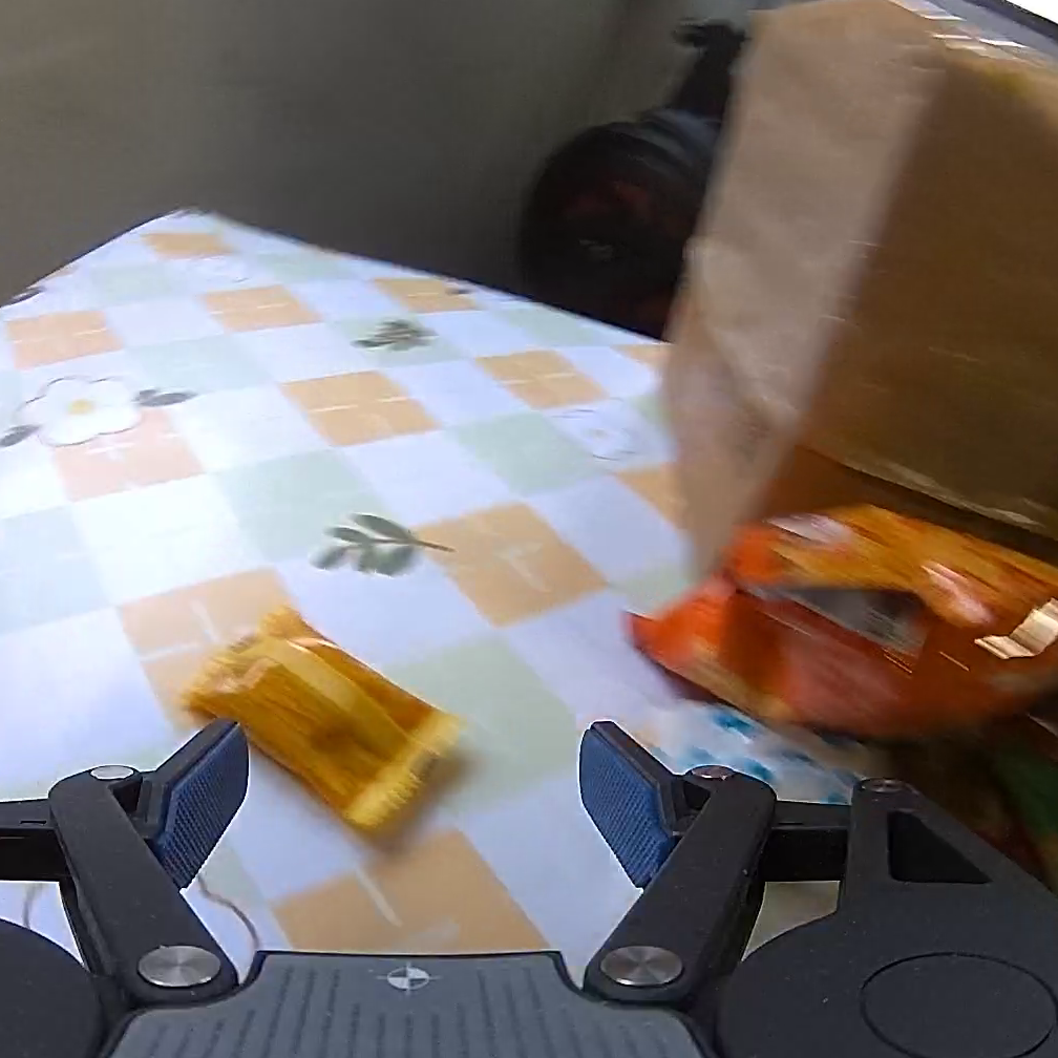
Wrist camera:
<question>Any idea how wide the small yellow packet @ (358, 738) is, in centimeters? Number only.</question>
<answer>3.5</answer>
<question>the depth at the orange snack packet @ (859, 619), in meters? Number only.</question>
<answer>0.170</answer>
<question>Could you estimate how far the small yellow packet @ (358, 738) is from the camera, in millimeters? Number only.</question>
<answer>201</answer>
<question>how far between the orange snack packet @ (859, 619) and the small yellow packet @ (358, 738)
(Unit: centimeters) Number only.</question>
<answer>13.2</answer>
